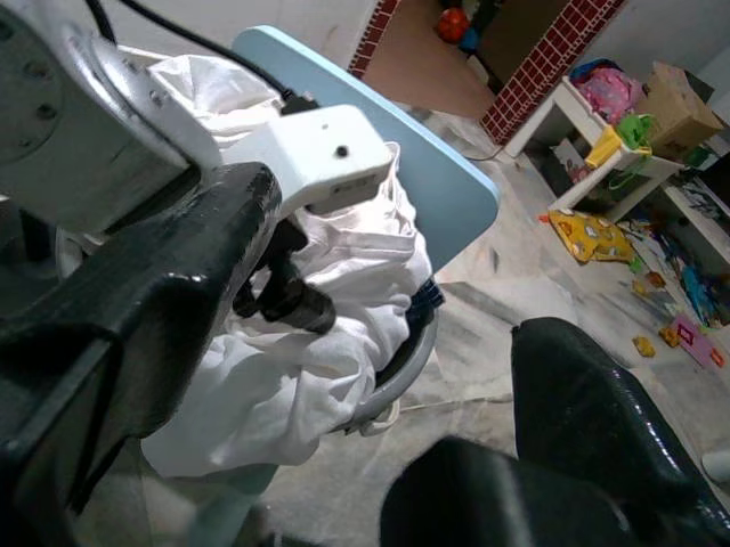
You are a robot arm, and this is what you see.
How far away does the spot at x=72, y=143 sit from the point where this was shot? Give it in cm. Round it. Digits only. 13
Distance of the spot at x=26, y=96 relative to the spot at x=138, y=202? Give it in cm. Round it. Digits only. 4
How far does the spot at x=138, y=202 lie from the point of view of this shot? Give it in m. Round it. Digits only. 0.14
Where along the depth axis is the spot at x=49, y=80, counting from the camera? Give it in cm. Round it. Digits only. 11
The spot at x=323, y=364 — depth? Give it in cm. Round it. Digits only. 29
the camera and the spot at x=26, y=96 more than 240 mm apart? No
